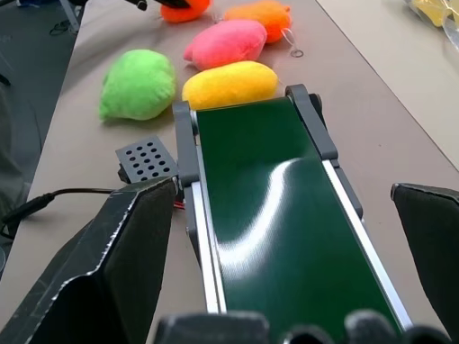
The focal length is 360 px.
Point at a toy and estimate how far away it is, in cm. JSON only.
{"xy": [139, 84], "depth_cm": 35.9}
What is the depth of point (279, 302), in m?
0.177
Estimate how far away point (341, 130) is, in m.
0.366
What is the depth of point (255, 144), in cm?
25.9
